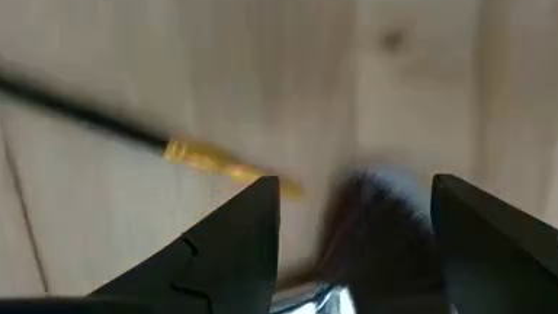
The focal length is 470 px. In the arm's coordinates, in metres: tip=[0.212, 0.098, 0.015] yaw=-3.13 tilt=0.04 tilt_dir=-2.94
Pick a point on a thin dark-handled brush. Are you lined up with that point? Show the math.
Thin dark-handled brush: pixel (79, 115)
Going straight down, the gripper lands at: (354, 155)
Error right in the image ≈ -0.073 m
Error up in the image ≈ 0.014 m
Image right, in the arm's axes = (cos(yaw), sin(yaw)) = (cos(-3.13), sin(-3.13)) = (-1.000, -0.012)
Image up, in the arm's axes = (-sin(yaw), cos(yaw)) = (0.012, -1.000)
Move = error right × image right + error up × image up = -0.073 × (-1.000, -0.012) + 0.014 × (0.012, -1.000) = (0.073, -0.013) m
Goal = tip + move = (0.212, 0.098) + (0.073, -0.013) = (0.285, 0.085) m
Length of the move = √(0.073² + (-0.013)²) = 0.074 m
Lined up (within 0.02 m)? 0.074 ≥ 0.02, so no
